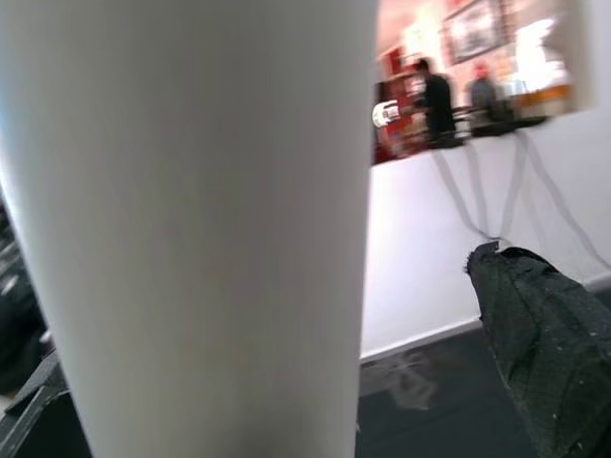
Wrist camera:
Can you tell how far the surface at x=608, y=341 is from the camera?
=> 62 mm
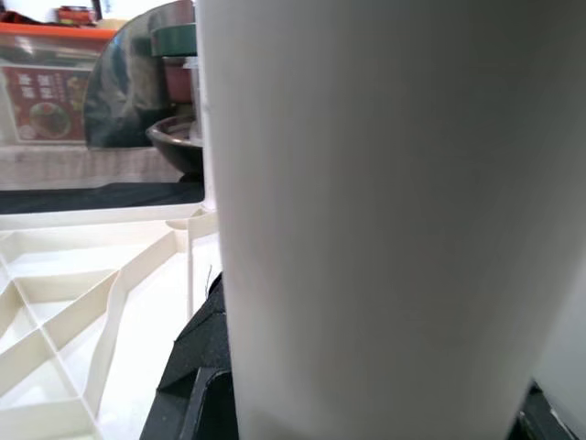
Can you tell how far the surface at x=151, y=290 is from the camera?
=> 377 mm
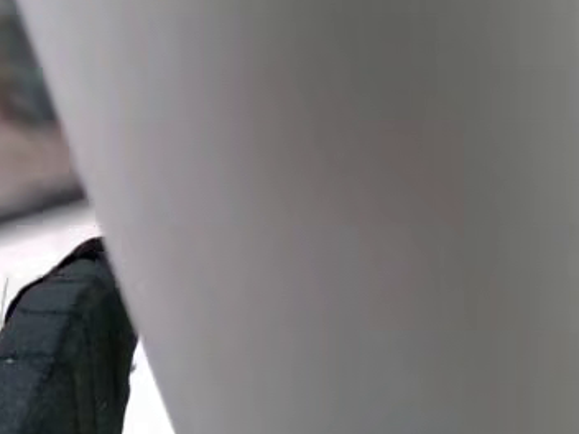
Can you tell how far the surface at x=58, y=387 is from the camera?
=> 65 mm
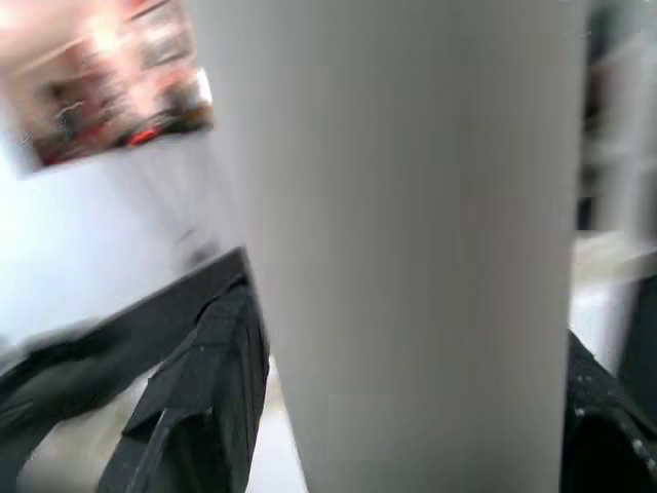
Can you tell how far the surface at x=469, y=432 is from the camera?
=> 55 mm
